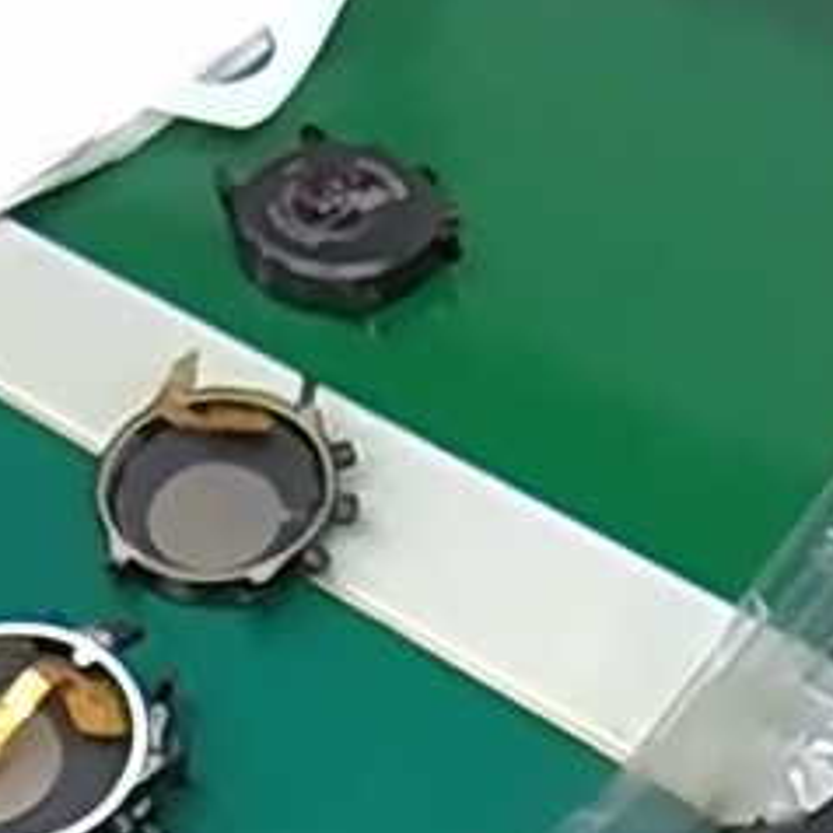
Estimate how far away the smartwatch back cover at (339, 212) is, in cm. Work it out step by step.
Edge pixels: (225, 222), (461, 224)
True span ≈ 5.1 cm
Span in the image = √((461 - 225)² + (224 - 222)²) = 236 px
Focal length ≈ 2060 px
Depth = focal length · true span / span in the image = 2060 · 5.1 / 236 = 44.5 cm
